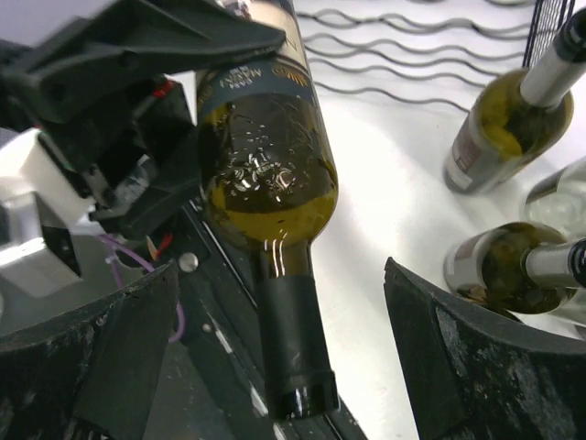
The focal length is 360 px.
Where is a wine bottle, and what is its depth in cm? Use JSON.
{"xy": [519, 268], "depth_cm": 25.7}
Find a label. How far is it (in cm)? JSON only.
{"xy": [281, 73], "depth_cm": 18.7}
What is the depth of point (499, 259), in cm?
27.9
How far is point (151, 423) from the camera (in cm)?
53.2
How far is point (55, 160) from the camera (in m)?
0.185
